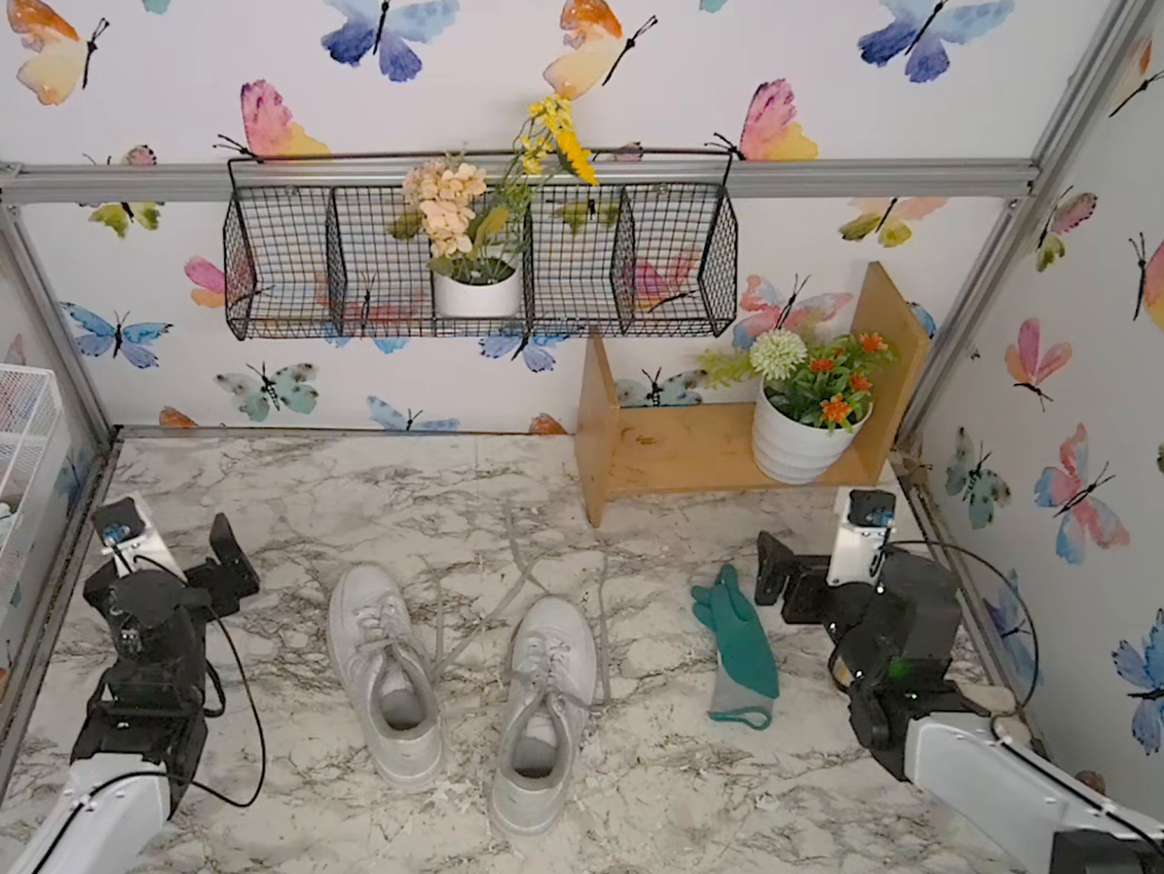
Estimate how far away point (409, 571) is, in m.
1.08
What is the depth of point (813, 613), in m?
0.81
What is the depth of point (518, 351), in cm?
115.8
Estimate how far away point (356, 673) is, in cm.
91.6
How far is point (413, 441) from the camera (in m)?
1.24
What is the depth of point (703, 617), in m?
1.02
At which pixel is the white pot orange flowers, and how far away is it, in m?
(812, 396), 0.999 m
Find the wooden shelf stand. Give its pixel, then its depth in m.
(627, 450), 1.130 m
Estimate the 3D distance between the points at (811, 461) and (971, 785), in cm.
53.6
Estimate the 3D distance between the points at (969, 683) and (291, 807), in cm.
78.1
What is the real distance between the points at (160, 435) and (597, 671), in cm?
73.2
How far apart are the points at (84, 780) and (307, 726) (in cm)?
40.1
